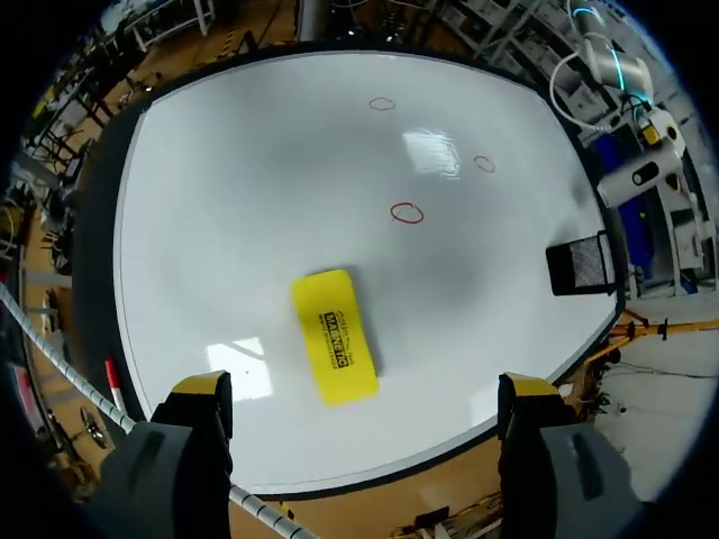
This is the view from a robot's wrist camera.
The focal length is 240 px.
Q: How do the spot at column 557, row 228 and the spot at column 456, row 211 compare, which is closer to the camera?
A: spot at column 456, row 211
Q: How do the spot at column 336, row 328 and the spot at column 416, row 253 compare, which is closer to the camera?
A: spot at column 336, row 328
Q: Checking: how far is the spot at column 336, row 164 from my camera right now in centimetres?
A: 22.7
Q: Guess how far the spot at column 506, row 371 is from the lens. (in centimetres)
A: 23.4
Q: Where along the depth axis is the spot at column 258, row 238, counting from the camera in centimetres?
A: 20.5
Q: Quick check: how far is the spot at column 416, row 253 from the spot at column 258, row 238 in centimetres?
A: 15.3
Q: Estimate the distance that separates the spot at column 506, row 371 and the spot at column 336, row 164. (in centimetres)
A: 30.7
